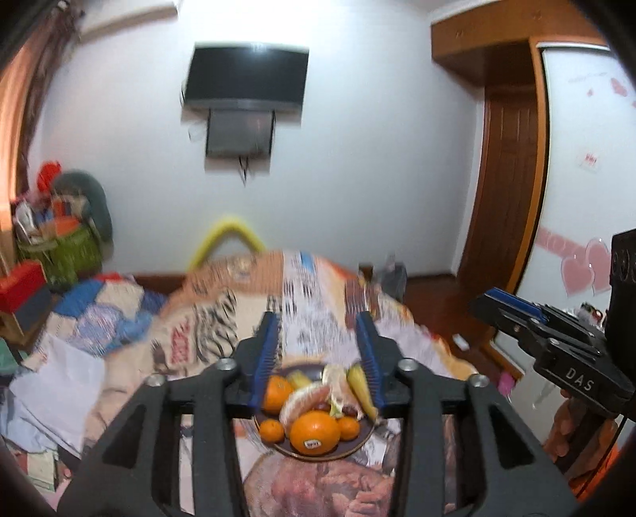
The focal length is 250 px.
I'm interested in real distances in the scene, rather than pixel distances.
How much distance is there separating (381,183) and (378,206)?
180 millimetres

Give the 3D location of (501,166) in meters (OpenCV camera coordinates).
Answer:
(1.607, -0.788, 1.599)

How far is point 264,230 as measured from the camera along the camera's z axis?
158.5 cm

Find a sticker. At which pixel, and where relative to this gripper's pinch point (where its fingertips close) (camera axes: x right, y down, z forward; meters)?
(313, 445), offset (-0.007, 0.195, 0.103)

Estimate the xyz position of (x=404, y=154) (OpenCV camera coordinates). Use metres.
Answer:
(0.651, -0.784, 1.681)

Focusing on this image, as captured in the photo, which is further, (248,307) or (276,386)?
(248,307)

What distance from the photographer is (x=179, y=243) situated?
4.667ft

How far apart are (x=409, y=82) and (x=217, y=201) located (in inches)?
66.05

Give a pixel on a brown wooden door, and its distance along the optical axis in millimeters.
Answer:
(512,187), 1523 millimeters

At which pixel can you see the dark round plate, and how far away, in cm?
(353,445), 27.1 cm

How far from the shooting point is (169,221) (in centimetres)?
134.9

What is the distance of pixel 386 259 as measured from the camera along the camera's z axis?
200.1cm

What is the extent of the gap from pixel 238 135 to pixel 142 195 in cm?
73.0

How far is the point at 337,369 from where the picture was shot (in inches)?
15.75

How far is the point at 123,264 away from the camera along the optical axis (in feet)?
4.325

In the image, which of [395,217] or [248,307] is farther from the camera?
[395,217]

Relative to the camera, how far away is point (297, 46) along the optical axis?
3.801ft

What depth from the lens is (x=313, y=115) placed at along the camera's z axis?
4.559 ft

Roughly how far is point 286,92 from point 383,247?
1369mm

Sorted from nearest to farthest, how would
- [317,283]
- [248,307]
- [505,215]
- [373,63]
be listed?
[248,307]
[317,283]
[373,63]
[505,215]
